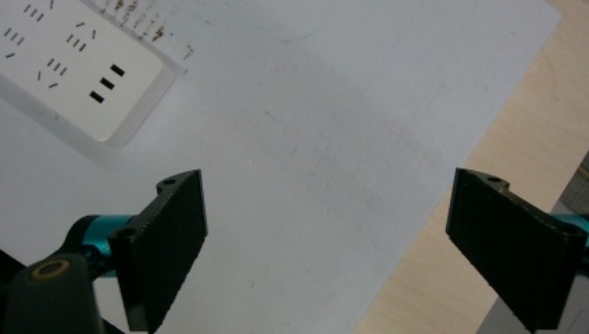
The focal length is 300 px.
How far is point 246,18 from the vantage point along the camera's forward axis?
284 mm

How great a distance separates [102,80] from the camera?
0.25 m

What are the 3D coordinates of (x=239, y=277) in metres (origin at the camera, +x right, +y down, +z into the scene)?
(-0.048, 0.099, 0.270)

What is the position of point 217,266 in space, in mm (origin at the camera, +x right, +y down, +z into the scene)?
(-68, 89, 270)

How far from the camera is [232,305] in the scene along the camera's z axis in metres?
0.27

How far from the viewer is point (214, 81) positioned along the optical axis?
0.28 m

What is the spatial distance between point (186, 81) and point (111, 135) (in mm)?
80

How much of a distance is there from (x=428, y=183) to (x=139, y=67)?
27.4cm

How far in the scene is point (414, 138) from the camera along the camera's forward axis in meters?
0.28

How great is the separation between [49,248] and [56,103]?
0.13 meters

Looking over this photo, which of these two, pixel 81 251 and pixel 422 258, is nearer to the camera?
pixel 81 251

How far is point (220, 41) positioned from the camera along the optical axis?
11.09 inches

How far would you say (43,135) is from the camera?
0.27 metres

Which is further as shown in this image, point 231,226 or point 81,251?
point 231,226

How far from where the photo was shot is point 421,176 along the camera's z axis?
0.28 meters

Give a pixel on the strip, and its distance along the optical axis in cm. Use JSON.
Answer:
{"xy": [77, 66], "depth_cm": 24.5}

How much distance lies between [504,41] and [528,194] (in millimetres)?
151

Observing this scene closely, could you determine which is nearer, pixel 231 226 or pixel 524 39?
pixel 231 226
